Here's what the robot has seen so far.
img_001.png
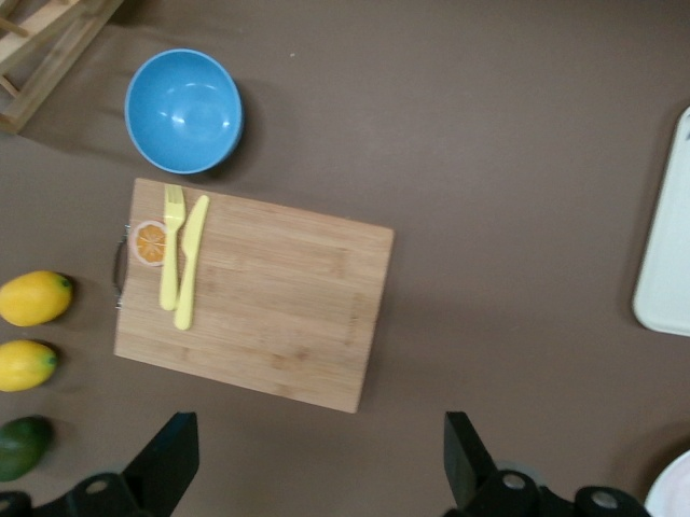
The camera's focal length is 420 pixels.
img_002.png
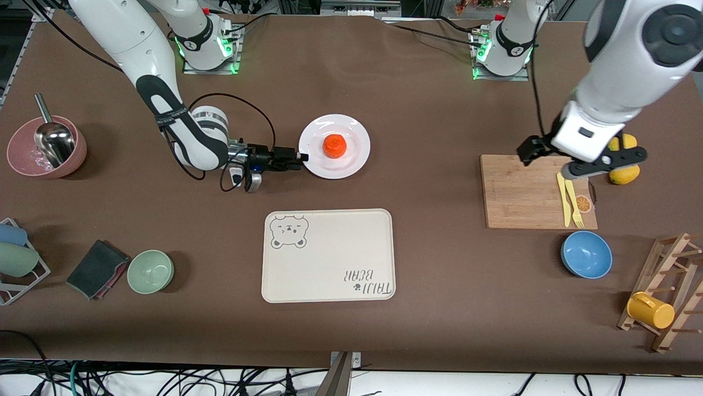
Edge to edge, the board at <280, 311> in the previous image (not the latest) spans 330 mm.
